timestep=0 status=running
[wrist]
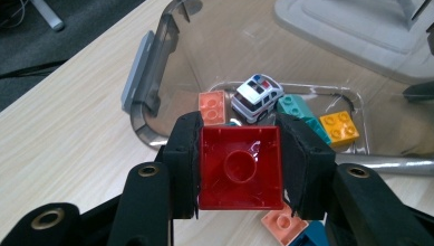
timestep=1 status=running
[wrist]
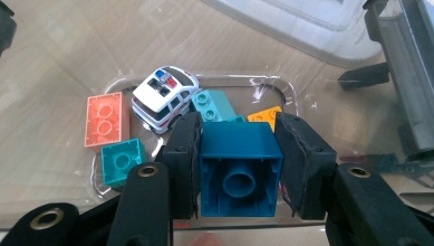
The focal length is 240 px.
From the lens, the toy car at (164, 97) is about 7.8 inches away.
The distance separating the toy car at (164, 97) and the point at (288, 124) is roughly 5.0 inches.
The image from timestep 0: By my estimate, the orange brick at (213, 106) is 11.5 inches from the camera.
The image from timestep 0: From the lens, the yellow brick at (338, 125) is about 10.3 inches away.
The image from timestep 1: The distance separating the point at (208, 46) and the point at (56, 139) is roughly 7.1 inches.
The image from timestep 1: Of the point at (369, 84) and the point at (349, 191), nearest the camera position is the point at (349, 191).
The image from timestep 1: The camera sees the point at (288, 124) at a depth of 3.7 inches.
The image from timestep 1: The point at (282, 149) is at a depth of 3.7 inches.
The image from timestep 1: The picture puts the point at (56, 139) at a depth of 9.1 inches.
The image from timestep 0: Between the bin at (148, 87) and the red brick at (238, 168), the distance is 5.0 inches.
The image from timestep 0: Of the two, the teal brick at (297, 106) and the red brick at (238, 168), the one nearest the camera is the red brick.
